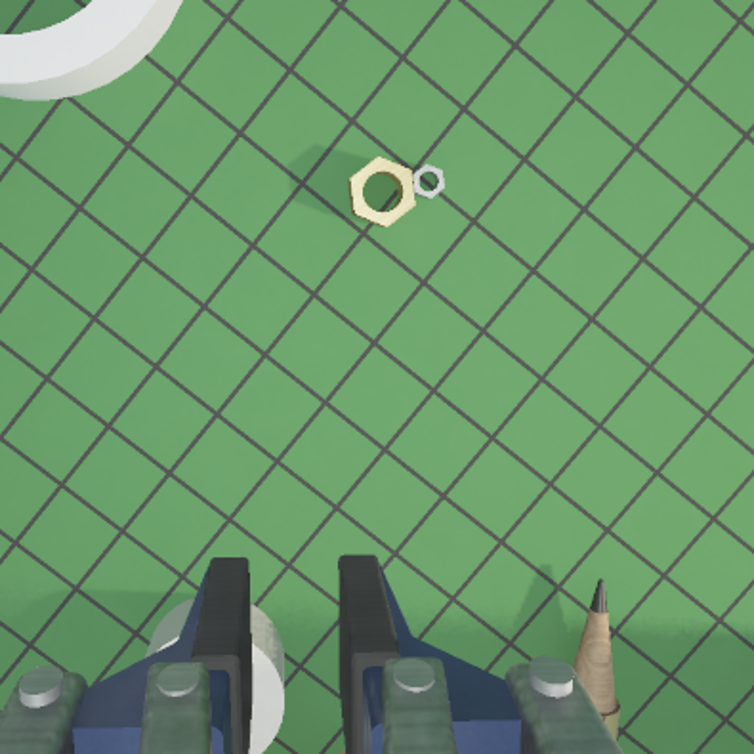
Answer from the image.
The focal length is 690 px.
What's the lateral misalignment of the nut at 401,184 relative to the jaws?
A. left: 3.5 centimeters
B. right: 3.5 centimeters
B

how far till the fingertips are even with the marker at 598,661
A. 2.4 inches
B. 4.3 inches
B

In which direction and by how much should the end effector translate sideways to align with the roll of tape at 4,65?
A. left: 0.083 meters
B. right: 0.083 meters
A

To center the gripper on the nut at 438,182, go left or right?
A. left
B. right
B

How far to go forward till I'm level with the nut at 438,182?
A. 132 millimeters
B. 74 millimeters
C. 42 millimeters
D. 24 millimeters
A

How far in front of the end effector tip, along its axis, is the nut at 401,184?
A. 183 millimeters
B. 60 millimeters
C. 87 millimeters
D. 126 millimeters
D

